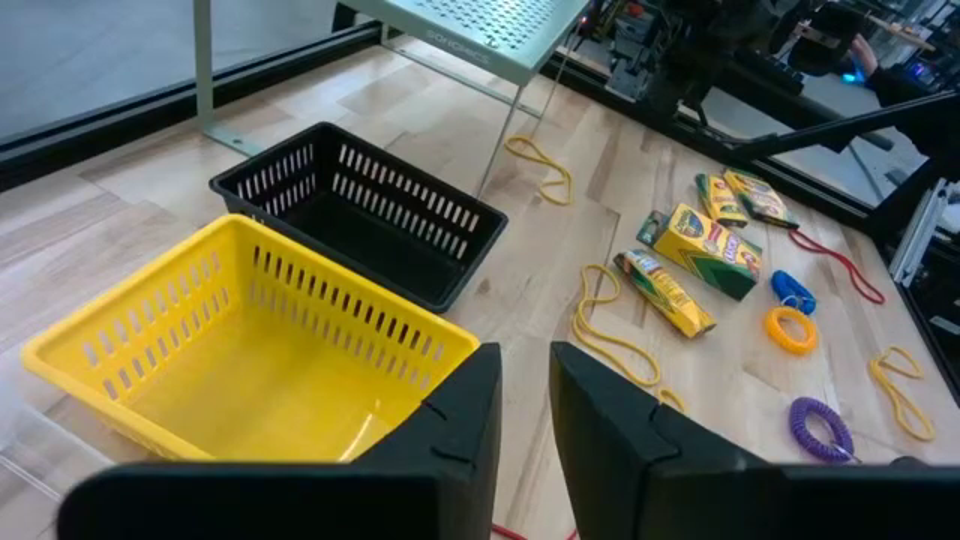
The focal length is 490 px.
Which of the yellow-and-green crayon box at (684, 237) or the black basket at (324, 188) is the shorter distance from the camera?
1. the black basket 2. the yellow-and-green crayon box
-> 1
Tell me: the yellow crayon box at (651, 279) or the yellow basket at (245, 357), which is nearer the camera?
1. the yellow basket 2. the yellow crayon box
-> 1
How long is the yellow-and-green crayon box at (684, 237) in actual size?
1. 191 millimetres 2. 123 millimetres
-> 2
